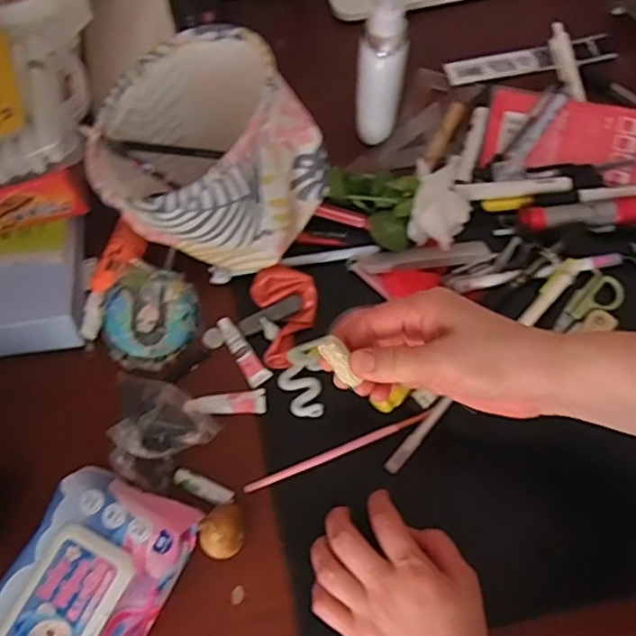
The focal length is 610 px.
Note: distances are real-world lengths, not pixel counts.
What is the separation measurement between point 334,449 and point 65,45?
1.345ft

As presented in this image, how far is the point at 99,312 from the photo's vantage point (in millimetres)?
516

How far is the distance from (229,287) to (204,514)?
0.638ft

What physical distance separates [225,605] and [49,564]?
0.425 ft

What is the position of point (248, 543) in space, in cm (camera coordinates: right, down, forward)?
(-5.4, 17.5, 47.6)

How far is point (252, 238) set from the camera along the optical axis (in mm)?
494

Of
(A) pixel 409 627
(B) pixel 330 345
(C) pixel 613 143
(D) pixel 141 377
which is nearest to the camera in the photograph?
(B) pixel 330 345

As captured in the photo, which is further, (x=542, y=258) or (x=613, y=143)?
(x=613, y=143)

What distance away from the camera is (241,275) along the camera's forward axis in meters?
0.551

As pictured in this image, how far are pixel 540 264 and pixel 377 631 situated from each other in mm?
314

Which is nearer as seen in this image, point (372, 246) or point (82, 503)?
point (82, 503)

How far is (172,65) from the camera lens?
0.487m

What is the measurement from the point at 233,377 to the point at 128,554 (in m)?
0.161

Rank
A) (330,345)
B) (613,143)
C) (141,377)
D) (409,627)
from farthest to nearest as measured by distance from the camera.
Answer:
(613,143) → (141,377) → (409,627) → (330,345)

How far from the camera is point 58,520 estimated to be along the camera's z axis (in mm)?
431

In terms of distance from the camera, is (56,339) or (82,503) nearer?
(82,503)

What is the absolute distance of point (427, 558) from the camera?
430mm

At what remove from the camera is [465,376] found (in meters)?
0.343

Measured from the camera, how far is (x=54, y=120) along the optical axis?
48.7cm

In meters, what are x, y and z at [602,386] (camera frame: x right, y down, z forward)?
(0.150, 0.036, 0.325)

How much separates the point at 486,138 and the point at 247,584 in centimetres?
45.0

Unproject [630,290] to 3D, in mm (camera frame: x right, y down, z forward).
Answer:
(281, -25, 554)

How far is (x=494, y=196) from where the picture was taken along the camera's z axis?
562 mm
